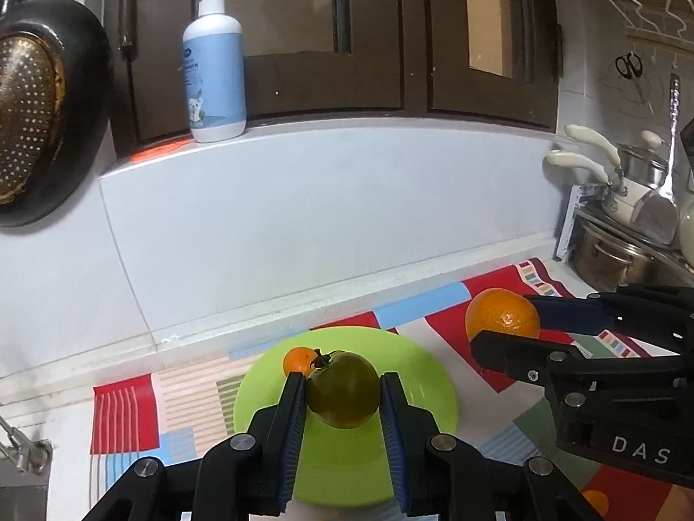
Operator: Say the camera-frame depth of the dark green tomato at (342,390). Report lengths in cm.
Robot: The dark green tomato at (342,390) is at a depth of 10.4 cm.
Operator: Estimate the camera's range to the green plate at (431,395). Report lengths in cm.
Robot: In camera coordinates, the green plate at (431,395) has a depth of 30.7 cm.
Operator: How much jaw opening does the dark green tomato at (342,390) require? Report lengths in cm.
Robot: Edge to edge, the dark green tomato at (342,390) spans 2.5 cm.
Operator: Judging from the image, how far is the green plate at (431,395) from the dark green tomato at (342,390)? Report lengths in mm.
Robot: The estimated distance from the dark green tomato at (342,390) to the green plate at (431,395) is 231 mm.
